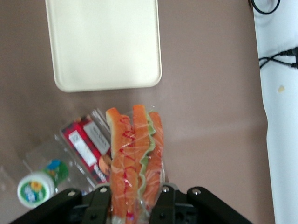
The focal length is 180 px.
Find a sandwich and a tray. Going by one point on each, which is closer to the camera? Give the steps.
Sandwich: at (135, 154), depth ≈ 13.1 cm
Tray: at (102, 42), depth ≈ 44.6 cm
Compare the depths: 13.1 < 44.6
Closer: sandwich
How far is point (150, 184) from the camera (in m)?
0.114
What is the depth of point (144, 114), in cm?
16.8
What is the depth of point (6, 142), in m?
0.456
